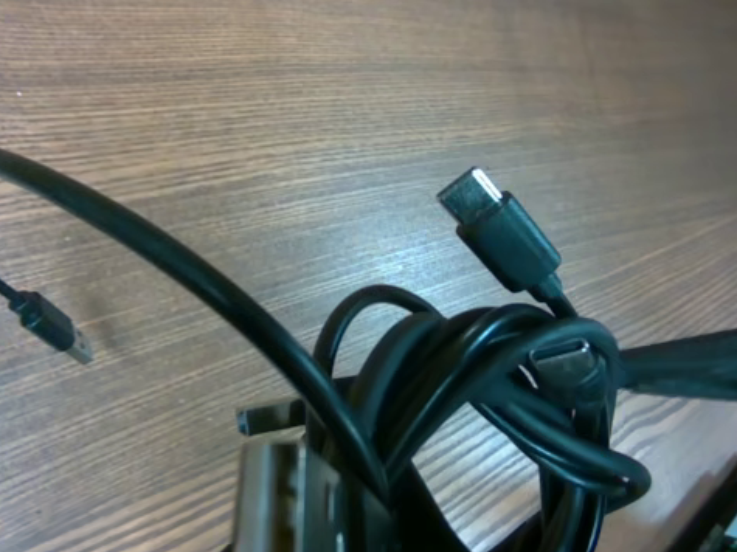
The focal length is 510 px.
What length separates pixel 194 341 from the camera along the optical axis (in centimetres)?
22.1

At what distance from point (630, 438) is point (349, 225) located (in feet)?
0.969

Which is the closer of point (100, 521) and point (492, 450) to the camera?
point (100, 521)

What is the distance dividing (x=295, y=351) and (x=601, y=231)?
1.305ft

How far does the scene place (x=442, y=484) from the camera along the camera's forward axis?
0.288 m

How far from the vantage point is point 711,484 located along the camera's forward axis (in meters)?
0.464

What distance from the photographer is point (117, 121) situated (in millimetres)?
215

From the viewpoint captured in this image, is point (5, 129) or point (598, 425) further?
point (5, 129)

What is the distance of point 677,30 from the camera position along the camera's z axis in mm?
549

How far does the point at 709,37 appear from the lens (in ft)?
1.953

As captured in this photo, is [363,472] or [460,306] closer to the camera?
[363,472]

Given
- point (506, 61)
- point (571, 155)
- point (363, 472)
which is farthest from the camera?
point (571, 155)

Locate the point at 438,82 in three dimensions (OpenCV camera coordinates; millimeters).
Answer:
(45, -126, 330)

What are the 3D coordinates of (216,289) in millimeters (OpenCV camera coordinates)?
(-21, 2, 70)

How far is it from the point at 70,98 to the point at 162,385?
12.7 cm

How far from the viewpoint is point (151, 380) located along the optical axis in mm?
209

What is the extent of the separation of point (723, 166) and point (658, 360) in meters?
0.589

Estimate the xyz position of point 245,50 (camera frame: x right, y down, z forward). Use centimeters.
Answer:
(-6.3, -11.5, 25.4)

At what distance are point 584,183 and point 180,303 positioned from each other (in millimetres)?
331

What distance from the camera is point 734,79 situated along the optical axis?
2.040 ft

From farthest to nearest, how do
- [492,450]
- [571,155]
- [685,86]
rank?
1. [685,86]
2. [571,155]
3. [492,450]

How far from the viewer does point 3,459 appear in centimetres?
17.7

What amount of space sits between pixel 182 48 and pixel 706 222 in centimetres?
52.8
